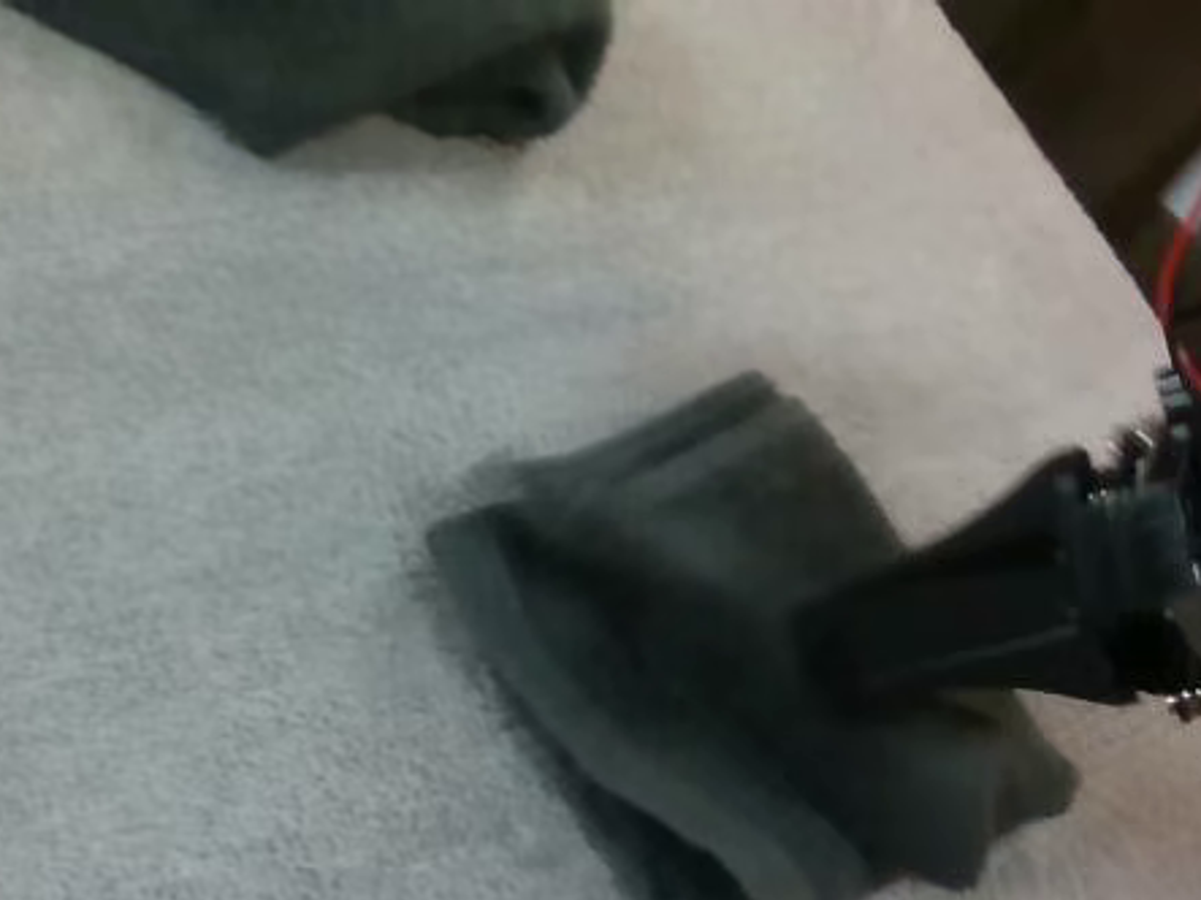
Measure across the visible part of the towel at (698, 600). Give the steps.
Actual span: about 13.9 cm
Opposite edges: (597, 447), (887, 883)
Span in pixels = sqrt((887 - 597)^2 + (883 - 447)^2) = 524 px
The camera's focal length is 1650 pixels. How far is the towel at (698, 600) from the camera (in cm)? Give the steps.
Depth = focal length * actual span / span in pixels = 1650 * 13.9 / 524 = 43.8 cm
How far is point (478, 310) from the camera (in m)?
0.474
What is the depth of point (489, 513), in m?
0.434
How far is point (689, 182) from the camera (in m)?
0.532
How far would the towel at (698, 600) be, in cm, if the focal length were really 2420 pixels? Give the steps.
Depth = focal length * actual span / span in pixels = 2420 * 13.9 / 524 = 64.2 cm
